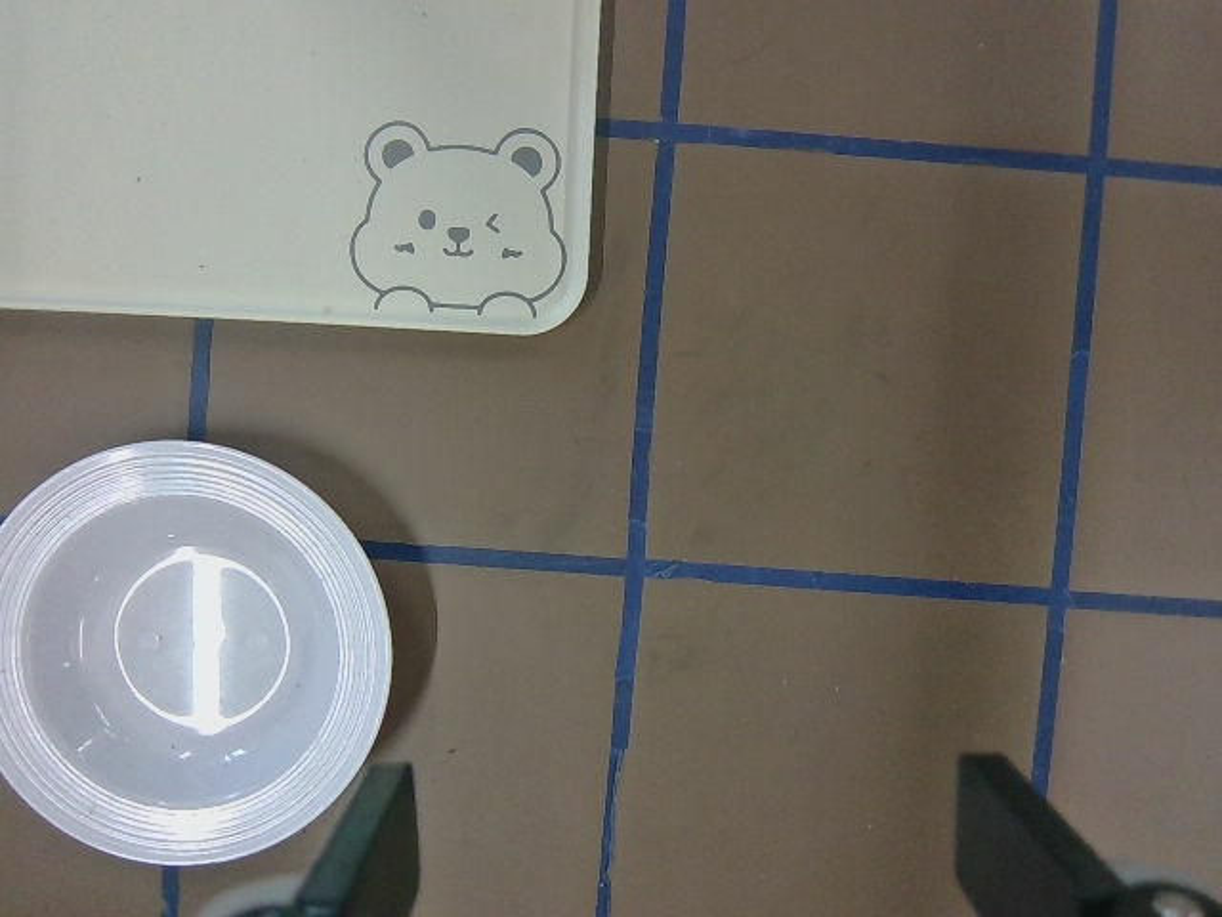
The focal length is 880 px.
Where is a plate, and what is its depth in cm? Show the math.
Pixel: (188, 650)
Edges: (195, 444), (195, 864)
Apparent size = 864 − 444 = 420 px
Physical size ≈ 22.6 cm
Depth = focal length × physical size ÷ apparent size = 880 × 22.6 ÷ 420 = 47.4 cm
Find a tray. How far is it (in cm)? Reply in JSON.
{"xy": [230, 134], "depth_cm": 47.7}
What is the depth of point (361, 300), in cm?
48.2
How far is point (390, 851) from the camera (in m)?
0.129
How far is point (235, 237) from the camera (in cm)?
48.0
